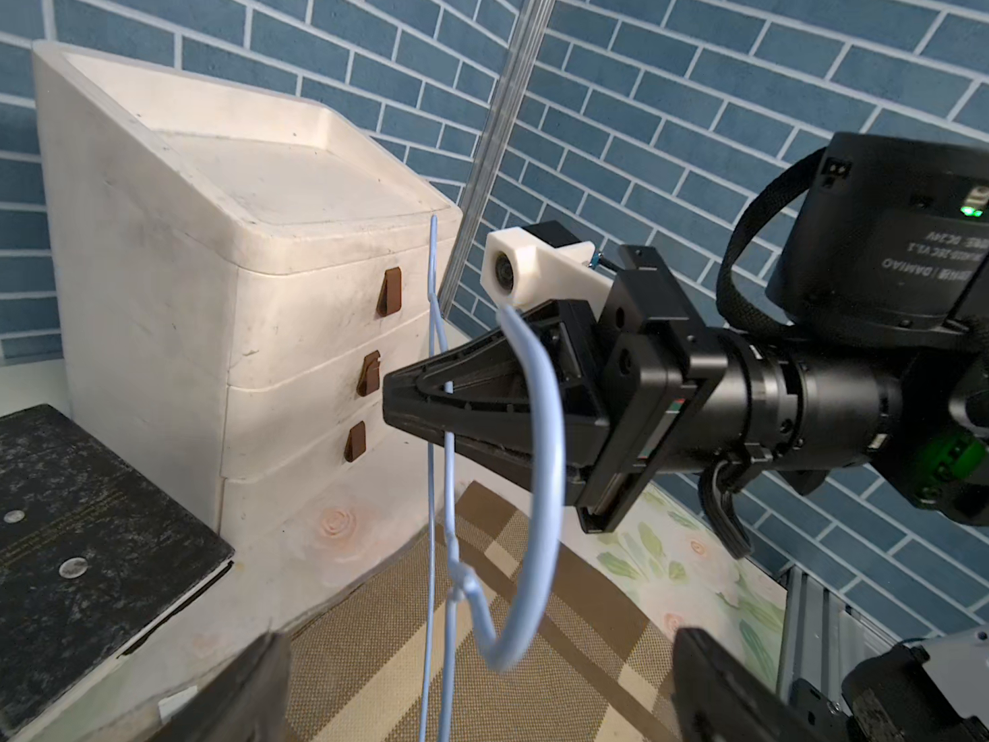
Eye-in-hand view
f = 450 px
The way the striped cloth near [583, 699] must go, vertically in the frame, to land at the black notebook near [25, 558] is up.
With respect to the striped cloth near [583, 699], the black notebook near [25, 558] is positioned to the left in the frame.
